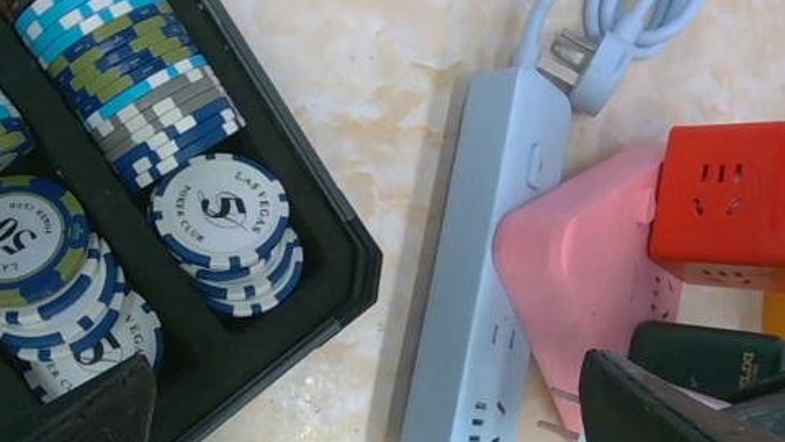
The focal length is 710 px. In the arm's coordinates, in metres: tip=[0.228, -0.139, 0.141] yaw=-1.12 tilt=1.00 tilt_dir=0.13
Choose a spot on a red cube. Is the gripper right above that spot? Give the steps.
Red cube: at (748, 223)
Going straight down, the gripper lands at: (261, 352)
Gap right in the image ≈ 0.187 m
Gap up in the image ≈ 0.048 m
Image right, in the arm's axes = (cos(yaw), sin(yaw)) = (cos(-1.12), sin(-1.12)) = (0.436, -0.900)
Image up, in the arm's axes = (-sin(yaw), cos(yaw)) = (0.900, 0.436)
Move = gap right × image right + gap up × image up = 0.187 × (0.436, -0.900) + 0.048 × (0.900, 0.436) = (0.125, -0.147) m
Goal = tip + move = (0.228, -0.139) + (0.125, -0.147) = (0.353, -0.286) m
Length of the move = √(0.125² + (-0.147)²) = 0.193 m
Lined up (within 0.02 m)? 0.193 ≥ 0.02, so no
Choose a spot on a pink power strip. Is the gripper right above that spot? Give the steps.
Pink power strip: at (583, 280)
Going straight down, the gripper lands at: (261, 352)
Gap right in the image ≈ 0.123 m
Gap up in the image ≈ 0.025 m
Image right, in the arm's axes = (cos(yaw), sin(yaw)) = (cos(-1.12), sin(-1.12)) = (0.436, -0.900)
Image up, in the arm's axes = (-sin(yaw), cos(yaw)) = (0.900, 0.436)
Move = gap right × image right + gap up × image up = 0.123 × (0.436, -0.900) + 0.025 × (0.900, 0.436) = (0.076, -0.100) m
Goal = tip + move = (0.228, -0.139) + (0.076, -0.100) = (0.304, -0.239) m
Length of the move = √(0.076² + (-0.100)²) = 0.126 m
Lined up (within 0.02 m)? 0.126 ≥ 0.02, so no
